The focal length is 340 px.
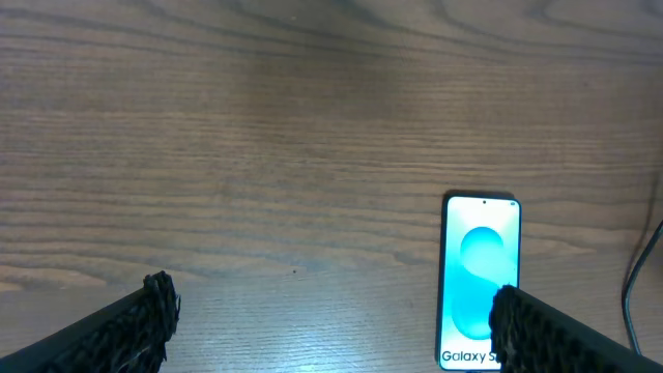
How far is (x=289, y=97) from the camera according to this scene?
0.300 m

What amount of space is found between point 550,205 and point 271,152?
10.79 inches

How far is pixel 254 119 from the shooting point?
294 mm

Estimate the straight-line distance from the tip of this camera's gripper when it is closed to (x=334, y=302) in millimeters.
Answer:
211

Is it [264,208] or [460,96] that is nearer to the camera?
[264,208]

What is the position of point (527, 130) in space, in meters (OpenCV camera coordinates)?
(0.192, -0.056, 0.330)

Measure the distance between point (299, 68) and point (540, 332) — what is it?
0.276 meters

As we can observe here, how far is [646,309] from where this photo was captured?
0.338 m

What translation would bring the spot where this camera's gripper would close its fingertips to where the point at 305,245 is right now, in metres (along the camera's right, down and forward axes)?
(-0.024, 0.017, 0.199)

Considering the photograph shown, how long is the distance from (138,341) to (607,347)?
0.103 meters

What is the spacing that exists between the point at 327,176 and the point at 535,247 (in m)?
0.213

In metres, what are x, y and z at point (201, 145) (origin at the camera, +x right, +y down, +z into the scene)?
(-0.113, -0.036, 0.287)

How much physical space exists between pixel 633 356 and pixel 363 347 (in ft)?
0.861

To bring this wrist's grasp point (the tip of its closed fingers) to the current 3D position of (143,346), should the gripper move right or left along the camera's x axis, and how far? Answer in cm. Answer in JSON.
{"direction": "left", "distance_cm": 4.8}

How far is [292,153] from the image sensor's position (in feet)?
0.974

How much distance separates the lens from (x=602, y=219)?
1.104 ft

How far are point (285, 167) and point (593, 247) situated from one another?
31.4 cm

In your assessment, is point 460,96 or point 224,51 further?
point 460,96

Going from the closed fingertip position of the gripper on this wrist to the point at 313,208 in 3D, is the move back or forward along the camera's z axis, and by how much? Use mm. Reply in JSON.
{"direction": "forward", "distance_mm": 202}

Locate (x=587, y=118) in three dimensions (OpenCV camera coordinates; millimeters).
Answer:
(260, -70, 340)

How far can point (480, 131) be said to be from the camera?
12.71 inches

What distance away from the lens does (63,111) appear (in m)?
0.274

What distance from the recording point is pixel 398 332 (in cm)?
30.1

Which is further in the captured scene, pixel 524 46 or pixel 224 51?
pixel 524 46

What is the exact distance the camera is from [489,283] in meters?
0.306
